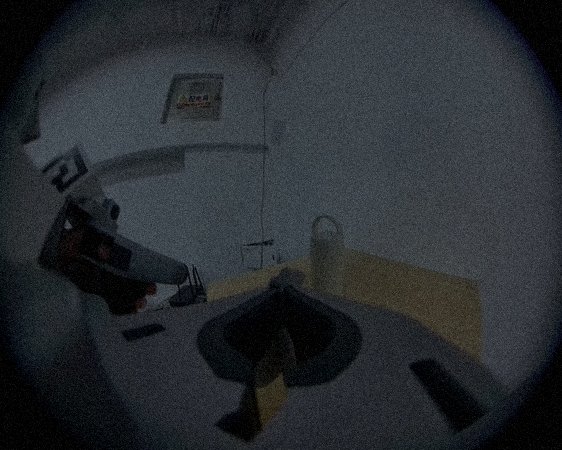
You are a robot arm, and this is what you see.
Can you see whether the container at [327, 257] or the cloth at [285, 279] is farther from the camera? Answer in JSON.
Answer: {"estimate": "container"}
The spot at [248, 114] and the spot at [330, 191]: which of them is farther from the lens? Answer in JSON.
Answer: {"estimate": "spot at [248, 114]"}
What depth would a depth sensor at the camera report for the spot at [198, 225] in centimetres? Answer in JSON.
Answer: {"estimate_cm": 88}
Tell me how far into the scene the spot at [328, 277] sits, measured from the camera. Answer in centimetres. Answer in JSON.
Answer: {"estimate_cm": 21}
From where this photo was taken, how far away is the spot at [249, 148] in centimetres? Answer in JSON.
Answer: {"estimate_cm": 99}
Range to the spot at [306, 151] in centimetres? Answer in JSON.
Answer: {"estimate_cm": 77}
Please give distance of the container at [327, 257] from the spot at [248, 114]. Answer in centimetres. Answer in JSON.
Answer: {"estimate_cm": 122}
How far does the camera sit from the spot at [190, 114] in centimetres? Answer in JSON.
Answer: {"estimate_cm": 75}
